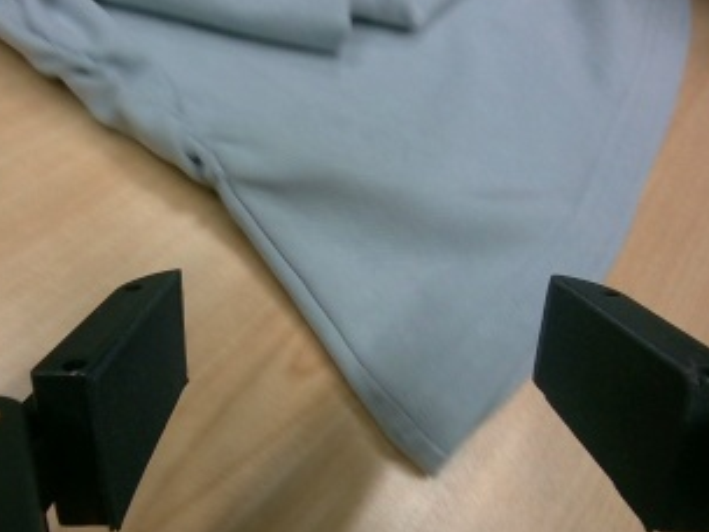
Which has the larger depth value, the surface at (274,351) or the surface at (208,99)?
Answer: The surface at (208,99) is more distant.
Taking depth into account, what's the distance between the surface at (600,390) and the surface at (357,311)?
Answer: Looks like 2.9 inches.
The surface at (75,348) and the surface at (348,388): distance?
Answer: About 3.1 inches.
